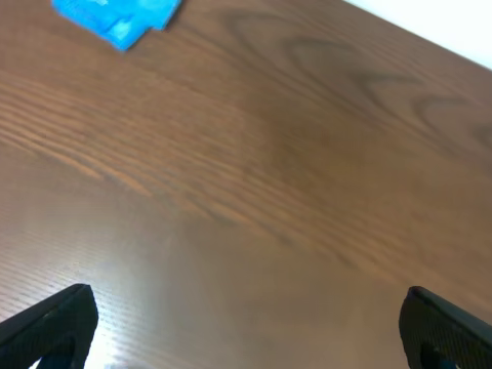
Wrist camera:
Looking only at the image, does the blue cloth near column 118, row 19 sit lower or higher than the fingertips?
In the image, the blue cloth near column 118, row 19 appears higher than the fingertips.
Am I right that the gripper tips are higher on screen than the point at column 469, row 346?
Yes.
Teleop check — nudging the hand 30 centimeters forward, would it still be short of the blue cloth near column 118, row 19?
Yes
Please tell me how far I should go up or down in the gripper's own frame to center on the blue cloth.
Approximately 7.5 centimeters up.
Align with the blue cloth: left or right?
Left.
